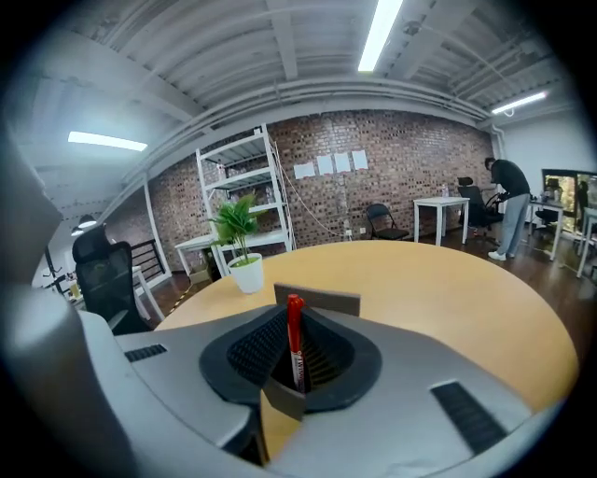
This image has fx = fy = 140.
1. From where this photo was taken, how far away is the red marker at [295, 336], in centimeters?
That's 10.1 cm.
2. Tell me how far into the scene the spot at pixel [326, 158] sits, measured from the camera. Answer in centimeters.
I'd estimate 190.4 cm.
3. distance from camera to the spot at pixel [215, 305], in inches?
The depth is 14.0 in.
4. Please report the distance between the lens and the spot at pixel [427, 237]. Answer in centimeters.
The depth is 194.9 cm.
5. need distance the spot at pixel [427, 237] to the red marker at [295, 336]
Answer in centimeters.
roughly 296.5 cm
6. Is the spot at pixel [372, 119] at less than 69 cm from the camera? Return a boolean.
false
